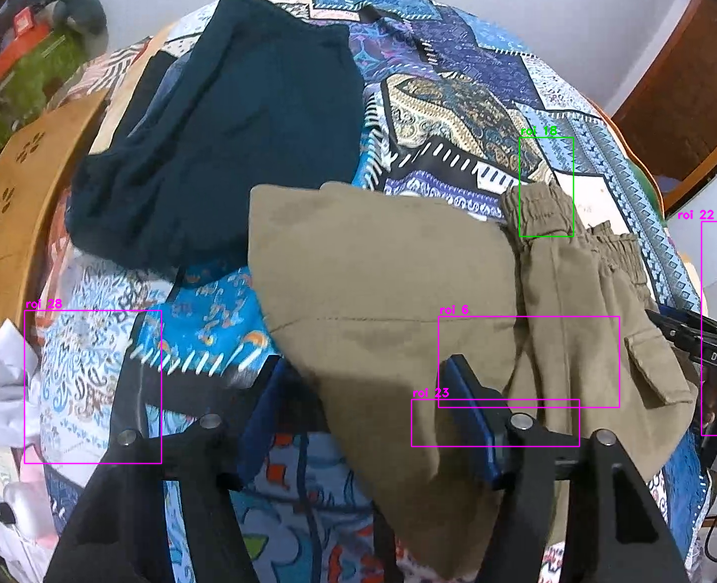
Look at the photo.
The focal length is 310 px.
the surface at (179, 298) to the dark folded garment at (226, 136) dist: 0.14 m
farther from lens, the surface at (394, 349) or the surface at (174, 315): the surface at (174, 315)
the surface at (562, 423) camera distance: 0.10 m
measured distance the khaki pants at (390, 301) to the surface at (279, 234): 0.05 m
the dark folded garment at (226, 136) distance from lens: 0.22 m
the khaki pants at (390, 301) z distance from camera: 0.12 m
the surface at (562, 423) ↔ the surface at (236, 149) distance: 0.28 m
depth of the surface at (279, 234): 0.12 m
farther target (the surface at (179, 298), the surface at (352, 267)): the surface at (179, 298)
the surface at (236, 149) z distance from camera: 0.22 m
